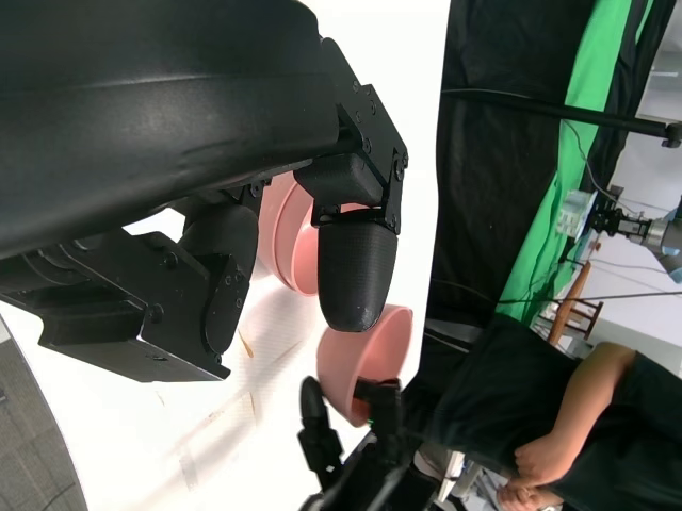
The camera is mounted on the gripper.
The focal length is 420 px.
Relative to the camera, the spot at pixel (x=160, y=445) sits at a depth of 0.37m.
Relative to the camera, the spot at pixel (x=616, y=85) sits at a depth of 0.92m.
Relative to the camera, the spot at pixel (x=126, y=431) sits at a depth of 0.34m.
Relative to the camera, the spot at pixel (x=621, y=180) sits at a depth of 1.75m.
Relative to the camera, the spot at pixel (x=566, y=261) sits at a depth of 1.31m.
